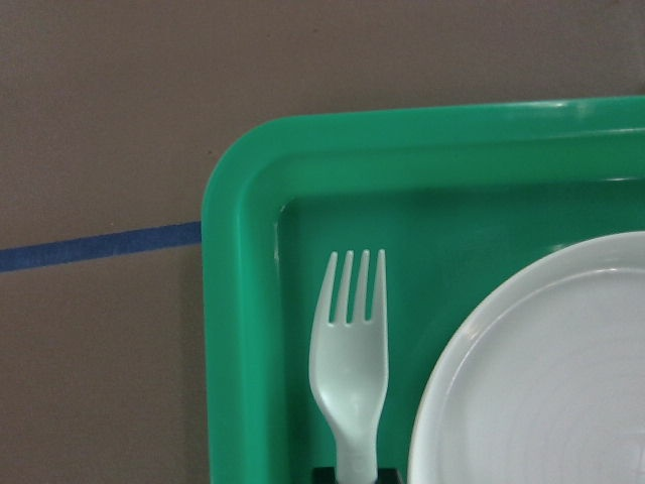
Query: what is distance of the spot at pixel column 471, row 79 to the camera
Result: Its depth is about 20.8 cm.
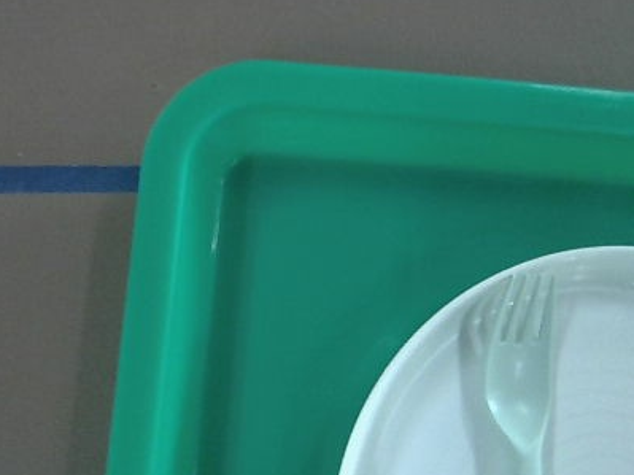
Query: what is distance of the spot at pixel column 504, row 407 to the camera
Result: Its depth is about 25.1 cm.
